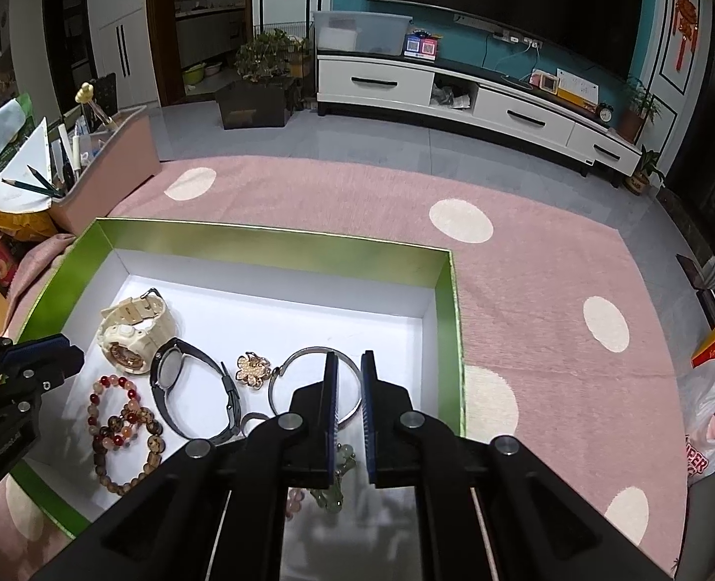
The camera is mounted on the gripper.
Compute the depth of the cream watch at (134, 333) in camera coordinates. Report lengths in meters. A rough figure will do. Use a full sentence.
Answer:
Looking through the camera, the cream watch at (134, 333) is about 0.16 meters away.
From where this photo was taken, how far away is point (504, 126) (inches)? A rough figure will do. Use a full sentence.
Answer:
Looking through the camera, point (504, 126) is about 53 inches away.
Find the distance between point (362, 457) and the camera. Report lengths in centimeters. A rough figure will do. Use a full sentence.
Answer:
The camera is separated from point (362, 457) by 17 centimeters.
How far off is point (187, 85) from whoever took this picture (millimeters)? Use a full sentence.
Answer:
Relative to the camera, point (187, 85) sits at a depth of 2058 millimeters.
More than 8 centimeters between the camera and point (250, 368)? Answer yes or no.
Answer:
yes
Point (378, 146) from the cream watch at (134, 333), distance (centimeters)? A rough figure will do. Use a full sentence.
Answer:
The segment joining point (378, 146) and the cream watch at (134, 333) has a length of 139 centimeters.
